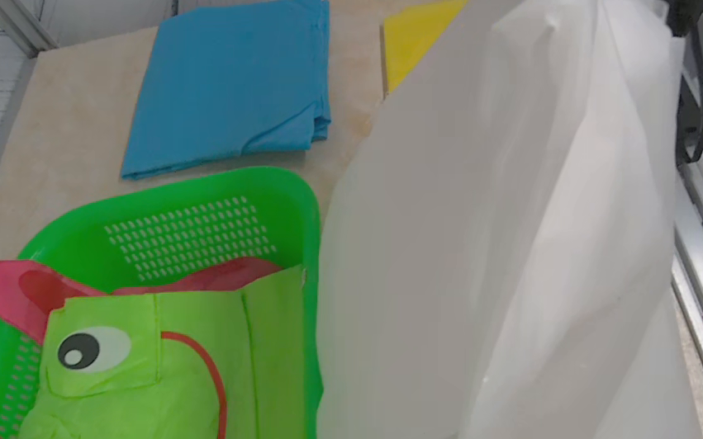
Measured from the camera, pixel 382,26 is 63.7 centimeters away.
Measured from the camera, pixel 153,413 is 43.1 centimeters away.
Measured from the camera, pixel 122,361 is 45.1 centimeters away.
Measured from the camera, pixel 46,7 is 79.7 centimeters away.
